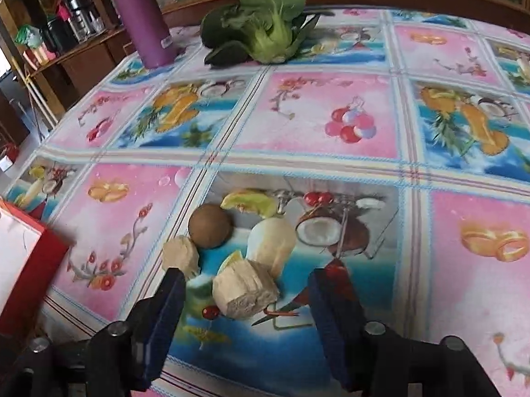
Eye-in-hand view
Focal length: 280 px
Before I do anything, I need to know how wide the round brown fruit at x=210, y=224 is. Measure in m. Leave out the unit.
0.025

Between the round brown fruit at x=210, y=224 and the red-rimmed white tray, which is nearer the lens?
round brown fruit

